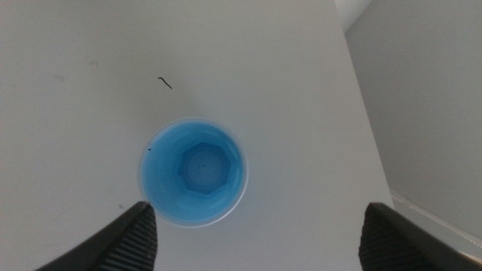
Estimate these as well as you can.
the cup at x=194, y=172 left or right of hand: left
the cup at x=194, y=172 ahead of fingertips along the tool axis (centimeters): 17.7
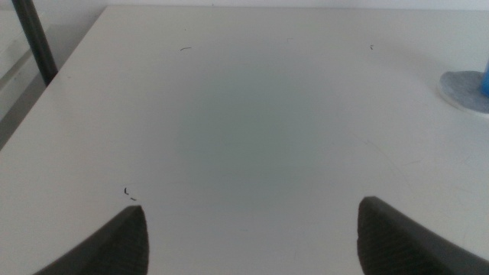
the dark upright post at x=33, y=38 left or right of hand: left
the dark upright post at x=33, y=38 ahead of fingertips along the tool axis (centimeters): 28.3
